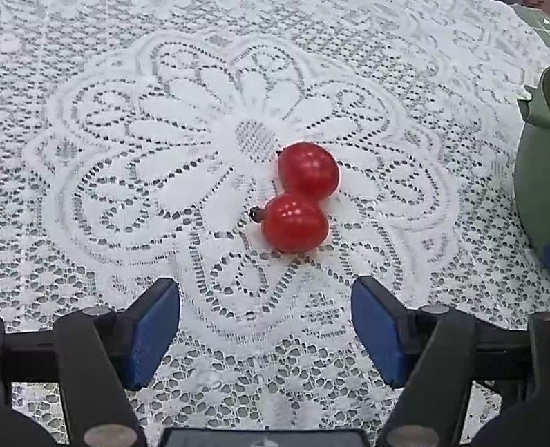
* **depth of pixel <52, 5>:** 0.348 metres.
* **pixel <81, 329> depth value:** 0.095 metres.
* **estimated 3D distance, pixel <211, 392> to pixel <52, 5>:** 0.315 metres.
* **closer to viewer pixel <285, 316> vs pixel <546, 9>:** Pixel <285, 316>.
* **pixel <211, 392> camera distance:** 0.197 metres.
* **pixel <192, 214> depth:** 0.251 metres.
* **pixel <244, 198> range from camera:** 0.268 metres.
